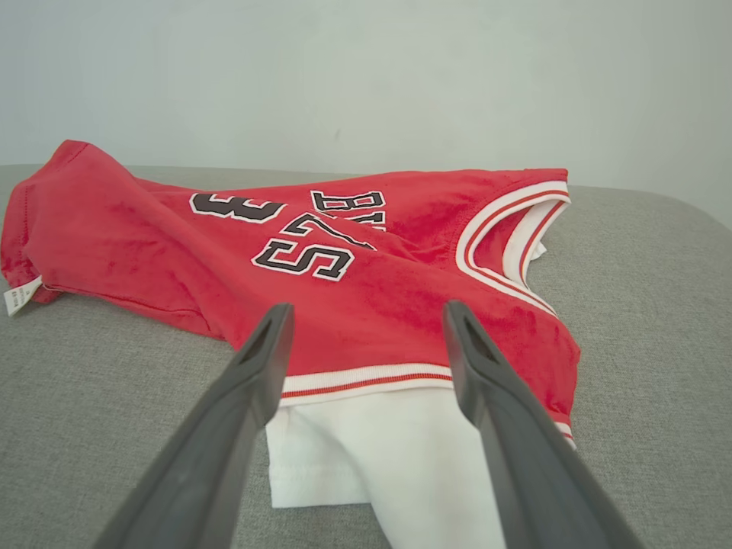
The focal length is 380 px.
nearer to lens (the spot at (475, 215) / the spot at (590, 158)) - the spot at (475, 215)
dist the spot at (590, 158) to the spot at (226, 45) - 56.5 cm
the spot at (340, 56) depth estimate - 55.0 cm
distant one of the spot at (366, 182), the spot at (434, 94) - the spot at (434, 94)
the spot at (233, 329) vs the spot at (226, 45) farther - the spot at (226, 45)
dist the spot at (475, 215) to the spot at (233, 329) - 19.0 cm
